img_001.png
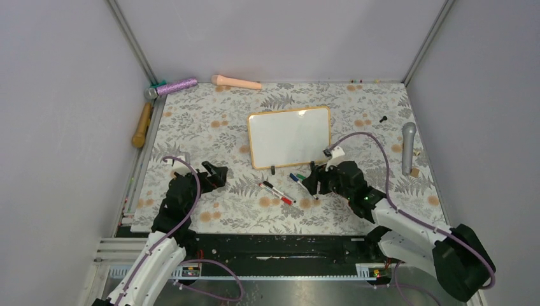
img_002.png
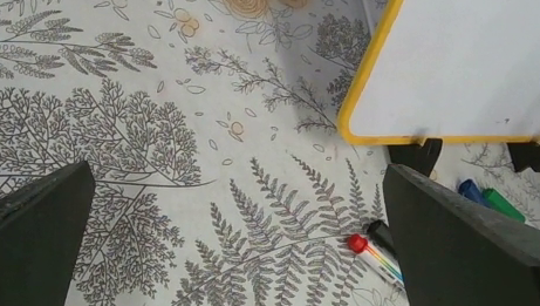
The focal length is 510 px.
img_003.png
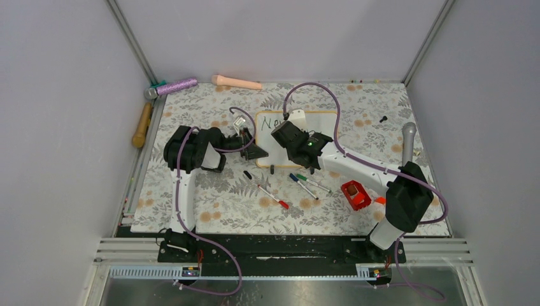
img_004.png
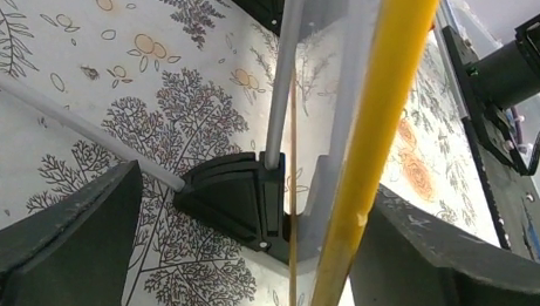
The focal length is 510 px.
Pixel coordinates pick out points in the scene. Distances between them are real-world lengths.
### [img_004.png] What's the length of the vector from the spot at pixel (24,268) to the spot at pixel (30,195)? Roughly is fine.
3 in

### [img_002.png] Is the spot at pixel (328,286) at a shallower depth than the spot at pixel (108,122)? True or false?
false

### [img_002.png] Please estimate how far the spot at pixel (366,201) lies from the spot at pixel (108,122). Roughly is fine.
7 in

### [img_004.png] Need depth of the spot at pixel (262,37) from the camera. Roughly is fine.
11 in

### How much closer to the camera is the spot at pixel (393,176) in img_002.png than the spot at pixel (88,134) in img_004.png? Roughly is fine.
1 in

